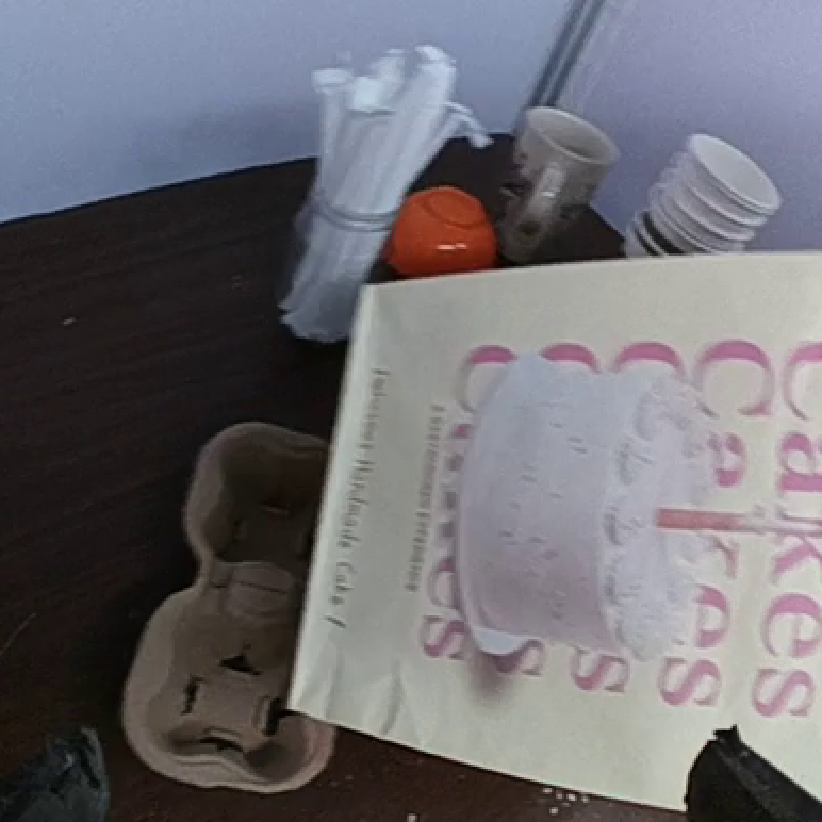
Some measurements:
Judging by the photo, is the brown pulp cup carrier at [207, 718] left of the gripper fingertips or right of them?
left
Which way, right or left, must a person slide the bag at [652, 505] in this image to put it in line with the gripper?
left
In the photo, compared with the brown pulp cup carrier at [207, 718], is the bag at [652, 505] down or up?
up
